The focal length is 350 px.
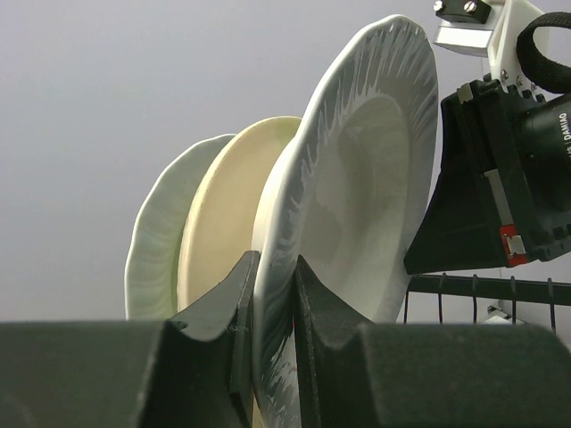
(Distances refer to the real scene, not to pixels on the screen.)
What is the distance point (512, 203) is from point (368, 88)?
0.301ft

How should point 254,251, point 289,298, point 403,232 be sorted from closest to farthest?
point 289,298 < point 254,251 < point 403,232

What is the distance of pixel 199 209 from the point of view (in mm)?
155

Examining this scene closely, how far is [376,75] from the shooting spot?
14.8 centimetres

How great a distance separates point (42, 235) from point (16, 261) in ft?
0.117

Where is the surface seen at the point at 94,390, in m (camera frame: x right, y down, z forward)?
(-0.016, 0.015, 0.030)

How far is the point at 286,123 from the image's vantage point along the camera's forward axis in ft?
0.657

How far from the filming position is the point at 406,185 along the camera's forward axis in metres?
0.236

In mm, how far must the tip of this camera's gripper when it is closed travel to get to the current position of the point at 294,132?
89

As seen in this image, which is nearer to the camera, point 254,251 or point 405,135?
point 254,251

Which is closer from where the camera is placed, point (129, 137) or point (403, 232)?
point (403, 232)

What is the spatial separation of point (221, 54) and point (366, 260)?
11.42 inches

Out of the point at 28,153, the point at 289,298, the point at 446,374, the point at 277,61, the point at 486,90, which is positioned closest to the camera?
the point at 446,374

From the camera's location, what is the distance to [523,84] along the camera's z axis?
0.189 metres

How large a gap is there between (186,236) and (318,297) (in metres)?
0.080

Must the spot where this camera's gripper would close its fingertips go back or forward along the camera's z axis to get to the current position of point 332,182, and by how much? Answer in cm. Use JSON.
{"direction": "forward", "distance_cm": 4.5}

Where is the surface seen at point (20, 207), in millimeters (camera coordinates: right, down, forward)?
(-260, -10, 347)

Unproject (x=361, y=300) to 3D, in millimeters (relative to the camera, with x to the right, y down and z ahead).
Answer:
(57, 57, 237)

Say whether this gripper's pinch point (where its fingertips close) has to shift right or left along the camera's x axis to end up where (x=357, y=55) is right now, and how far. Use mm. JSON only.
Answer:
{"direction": "right", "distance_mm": 30}

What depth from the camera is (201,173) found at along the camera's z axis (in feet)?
0.672

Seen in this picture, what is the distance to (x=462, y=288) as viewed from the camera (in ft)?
0.906

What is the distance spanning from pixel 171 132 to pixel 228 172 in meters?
0.252

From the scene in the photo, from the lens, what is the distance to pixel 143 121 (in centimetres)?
37.8

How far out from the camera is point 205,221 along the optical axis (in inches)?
6.13

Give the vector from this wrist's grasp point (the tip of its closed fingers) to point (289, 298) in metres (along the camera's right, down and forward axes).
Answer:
(0.005, 0.010, -0.029)

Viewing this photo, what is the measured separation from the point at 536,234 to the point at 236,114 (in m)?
0.325

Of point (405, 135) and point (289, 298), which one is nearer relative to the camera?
point (289, 298)
